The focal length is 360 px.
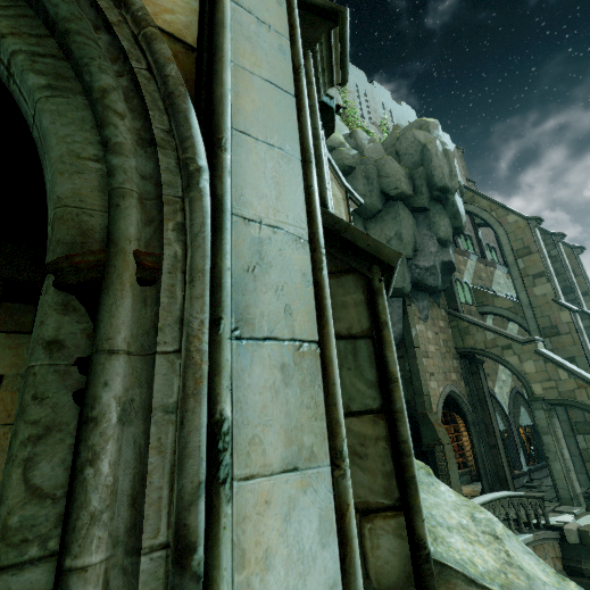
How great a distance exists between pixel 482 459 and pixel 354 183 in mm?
16862

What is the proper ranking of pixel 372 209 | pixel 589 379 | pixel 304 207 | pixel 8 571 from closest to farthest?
pixel 8 571
pixel 304 207
pixel 589 379
pixel 372 209

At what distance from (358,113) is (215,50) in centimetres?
2872

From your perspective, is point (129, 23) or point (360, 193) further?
point (360, 193)

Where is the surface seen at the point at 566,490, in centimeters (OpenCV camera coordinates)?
(1248, 889, 1665)

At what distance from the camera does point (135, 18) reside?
159 centimetres

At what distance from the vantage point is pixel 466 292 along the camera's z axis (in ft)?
85.5

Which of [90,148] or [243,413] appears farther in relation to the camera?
[90,148]

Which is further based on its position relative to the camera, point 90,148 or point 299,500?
point 90,148

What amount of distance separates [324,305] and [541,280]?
25711mm

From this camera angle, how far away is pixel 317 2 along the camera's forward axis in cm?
330

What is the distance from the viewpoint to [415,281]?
20.4 m

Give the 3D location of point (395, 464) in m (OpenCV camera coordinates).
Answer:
(0.57, 0.95, 2.11)

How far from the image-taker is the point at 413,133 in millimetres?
22485

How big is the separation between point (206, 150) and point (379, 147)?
23782mm

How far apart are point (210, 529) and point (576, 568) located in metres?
18.0

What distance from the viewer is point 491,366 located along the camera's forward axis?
23897 mm

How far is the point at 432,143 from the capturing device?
21.3 metres

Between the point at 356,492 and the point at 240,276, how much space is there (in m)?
1.43

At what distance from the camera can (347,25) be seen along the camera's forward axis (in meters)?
3.37

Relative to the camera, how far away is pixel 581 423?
65.1 ft

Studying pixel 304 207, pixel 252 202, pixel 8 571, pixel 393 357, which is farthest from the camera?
pixel 393 357

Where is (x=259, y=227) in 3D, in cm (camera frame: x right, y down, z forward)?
(-15, -30, 161)
